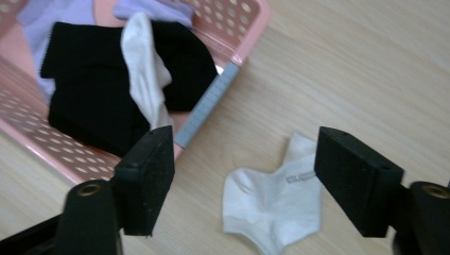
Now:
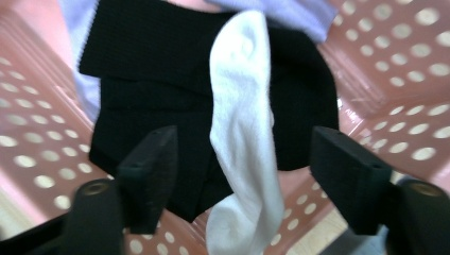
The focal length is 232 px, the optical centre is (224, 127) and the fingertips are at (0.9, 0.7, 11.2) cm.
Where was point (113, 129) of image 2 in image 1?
[63, 98]
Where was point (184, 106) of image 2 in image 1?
[110, 78]
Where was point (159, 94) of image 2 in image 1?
[93, 73]
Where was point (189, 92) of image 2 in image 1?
[113, 69]
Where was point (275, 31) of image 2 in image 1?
[160, 24]
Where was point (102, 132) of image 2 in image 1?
[56, 101]
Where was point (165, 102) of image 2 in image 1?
[97, 77]
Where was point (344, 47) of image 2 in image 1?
[209, 28]
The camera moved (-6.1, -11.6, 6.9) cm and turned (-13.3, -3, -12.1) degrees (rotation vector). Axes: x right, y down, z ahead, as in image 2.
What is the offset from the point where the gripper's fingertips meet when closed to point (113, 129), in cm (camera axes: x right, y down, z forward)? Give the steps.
Match in image 1: (63, 98)
Lens distortion: small
Corrected for the turn = (63, 98) rotated by (13.3, 3, 12.1) degrees = (85, 9)
Shift in y = 9 - 129 = -120 px
Pixels from centre = 9 - 127 = -118 px
Depth = (focal length * move down - pixels from centre * move ahead) / shift = (232 * (-11.6) - (-118) * 6.9) / (-120) = (-2691.2 - (-814.2)) / (-120) = -1877 / (-120) = 15.6 cm
Right of the camera = (x - centre x) * depth / focal length = (113 - 224) * 15.6 / 232 = -7.5 cm
Down from the camera = (y - centre y) * depth / focal length = (129 - 127) * 15.6 / 232 = 0.1 cm
From the fingertips = (right, down, depth) - fingertips = (-7.5, 0.1, 15.6) - (0.9, 0.7, 11.2) = (-8.4, -0.6, 4.4) cm
Would closing now pinch that exact spot? no
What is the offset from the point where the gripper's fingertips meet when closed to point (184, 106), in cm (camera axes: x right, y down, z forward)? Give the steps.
Match in image 1: (110, 78)
Lens distortion: small
Corrected for the turn = (110, 78) rotated by (13.3, 3, 12.1) degrees = (134, -4)
Shift in y = -4 - 106 = -110 px
Pixels from centre = -4 - 127 = -131 px
Depth = (focal length * move down - pixels from centre * move ahead) / shift = (232 * (-11.6) - (-131) * 6.9) / (-110) = (-2691.2 - (-903.9)) / (-110) = -1787.3 / (-110) = 16.2 cm
Right of the camera = (x - centre x) * depth / focal length = (184 - 224) * 16.2 / 232 = -2.8 cm
Down from the camera = (y - centre y) * depth / focal length = (106 - 127) * 16.2 / 232 = -1.5 cm
From the fingertips = (right, down, depth) - fingertips = (-2.8, -1.5, 16.2) - (0.9, 0.7, 11.2) = (-3.7, -2.2, 5.0) cm
Would closing now pinch that exact spot? no
